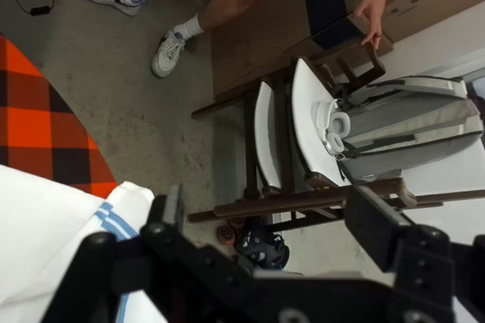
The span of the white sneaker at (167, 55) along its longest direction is 22.5 cm.
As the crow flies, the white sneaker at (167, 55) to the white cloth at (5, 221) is 128.4 cm.
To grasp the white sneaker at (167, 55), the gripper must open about 9.8 cm.
